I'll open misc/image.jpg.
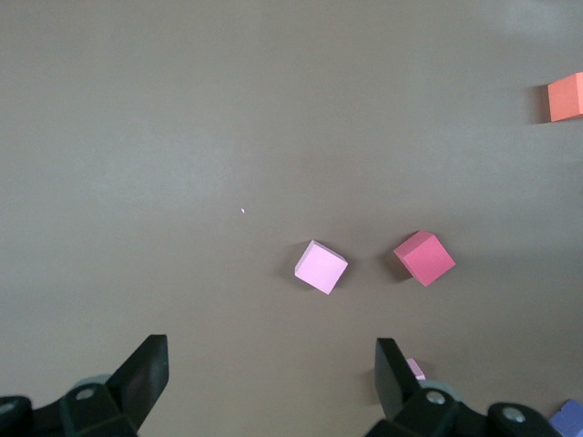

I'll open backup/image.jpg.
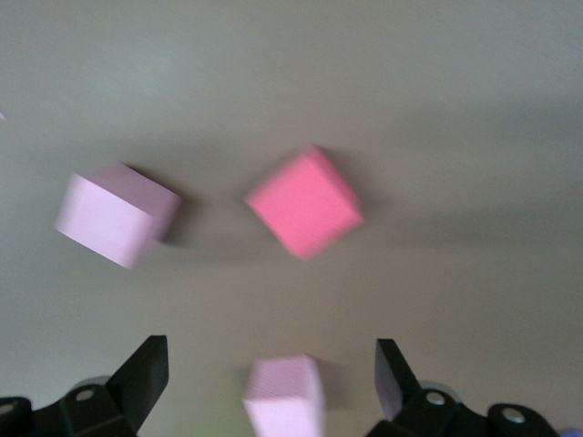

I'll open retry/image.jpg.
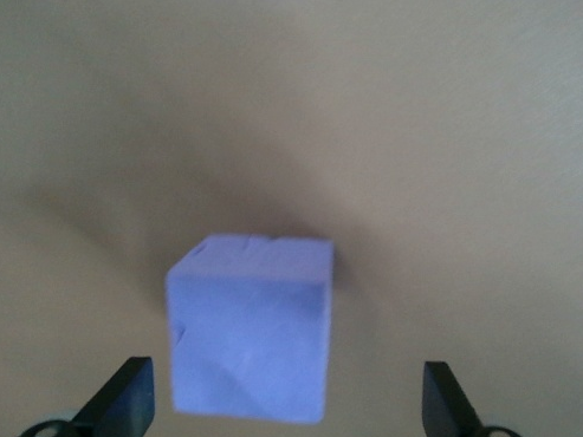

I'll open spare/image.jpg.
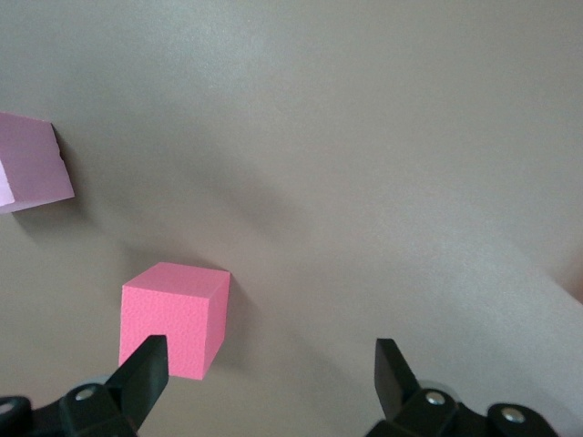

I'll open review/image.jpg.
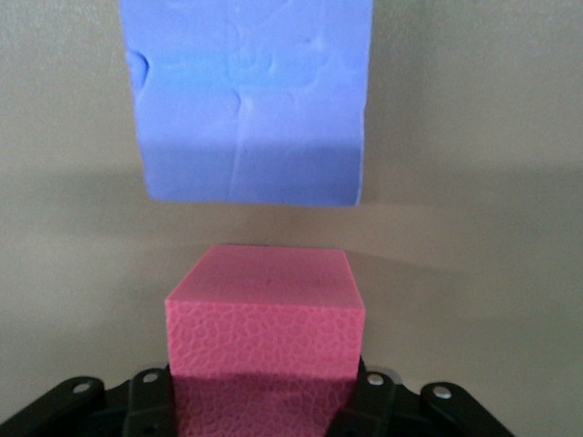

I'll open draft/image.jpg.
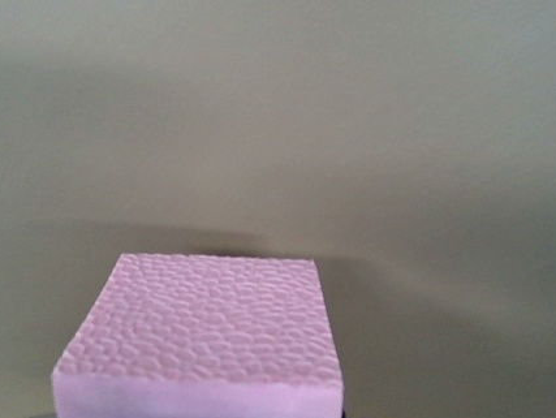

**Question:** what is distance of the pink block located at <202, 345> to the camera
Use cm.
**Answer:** Estimated at 11.5 centimeters.

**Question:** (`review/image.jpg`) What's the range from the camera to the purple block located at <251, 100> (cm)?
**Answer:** That's 9.3 centimeters.

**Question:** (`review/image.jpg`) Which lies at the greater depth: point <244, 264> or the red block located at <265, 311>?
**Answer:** My answer is point <244, 264>.

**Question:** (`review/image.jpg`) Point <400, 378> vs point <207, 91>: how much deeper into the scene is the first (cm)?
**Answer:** Roughly 8.3 centimeters.

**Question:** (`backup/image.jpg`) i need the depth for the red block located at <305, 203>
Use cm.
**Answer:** Approximately 26.8 centimeters.

